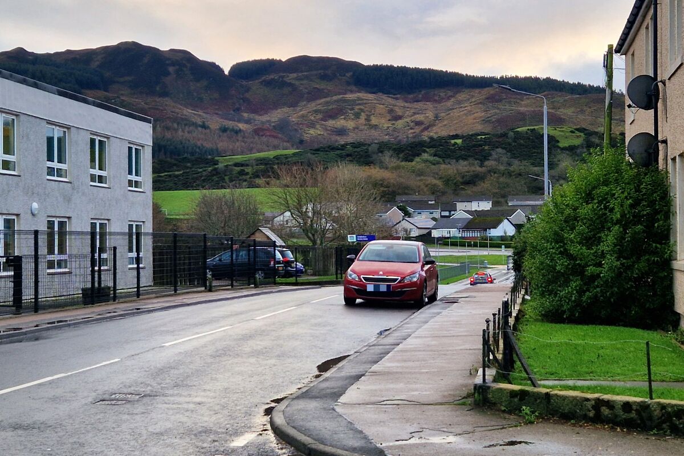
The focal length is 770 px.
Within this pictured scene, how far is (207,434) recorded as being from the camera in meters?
6.90

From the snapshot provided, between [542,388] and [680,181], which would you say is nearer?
[542,388]

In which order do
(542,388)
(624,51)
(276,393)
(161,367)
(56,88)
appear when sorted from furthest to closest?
1. (56,88)
2. (624,51)
3. (161,367)
4. (276,393)
5. (542,388)

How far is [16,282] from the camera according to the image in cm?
1856

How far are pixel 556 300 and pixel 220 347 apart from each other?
6606mm

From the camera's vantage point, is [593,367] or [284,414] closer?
[284,414]

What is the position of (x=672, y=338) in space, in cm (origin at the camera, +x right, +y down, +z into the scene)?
(533, 178, 1245)

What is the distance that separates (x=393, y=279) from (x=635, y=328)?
6421 mm

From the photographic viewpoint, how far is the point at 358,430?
22.0ft

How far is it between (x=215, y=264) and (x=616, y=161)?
18201 millimetres

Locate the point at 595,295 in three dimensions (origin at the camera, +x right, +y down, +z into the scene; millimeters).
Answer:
(4740, 1256, 14445)

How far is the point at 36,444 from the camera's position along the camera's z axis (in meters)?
6.49

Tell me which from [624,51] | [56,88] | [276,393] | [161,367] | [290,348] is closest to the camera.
[276,393]

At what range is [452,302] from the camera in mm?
21844

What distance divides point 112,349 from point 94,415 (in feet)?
16.3

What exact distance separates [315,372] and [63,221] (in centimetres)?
1954

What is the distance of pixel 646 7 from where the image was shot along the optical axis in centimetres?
1525

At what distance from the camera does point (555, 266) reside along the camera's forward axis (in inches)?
593

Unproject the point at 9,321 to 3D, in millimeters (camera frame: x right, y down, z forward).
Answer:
(-7253, 2039, 16875)

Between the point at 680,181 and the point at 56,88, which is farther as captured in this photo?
the point at 56,88

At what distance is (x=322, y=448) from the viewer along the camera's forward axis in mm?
6105

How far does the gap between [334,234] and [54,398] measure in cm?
5391

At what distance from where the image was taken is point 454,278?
6278 cm
